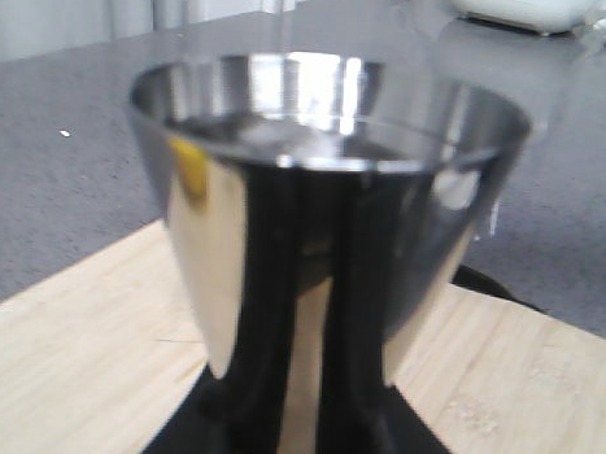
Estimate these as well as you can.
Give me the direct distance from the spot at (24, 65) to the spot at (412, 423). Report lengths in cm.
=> 59.7 centimetres
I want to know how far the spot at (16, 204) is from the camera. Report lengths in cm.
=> 37.9 centimetres
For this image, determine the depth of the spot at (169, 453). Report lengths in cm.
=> 7.3 centimetres
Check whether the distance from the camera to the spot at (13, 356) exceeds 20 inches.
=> nope
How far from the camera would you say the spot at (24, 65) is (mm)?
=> 585 millimetres
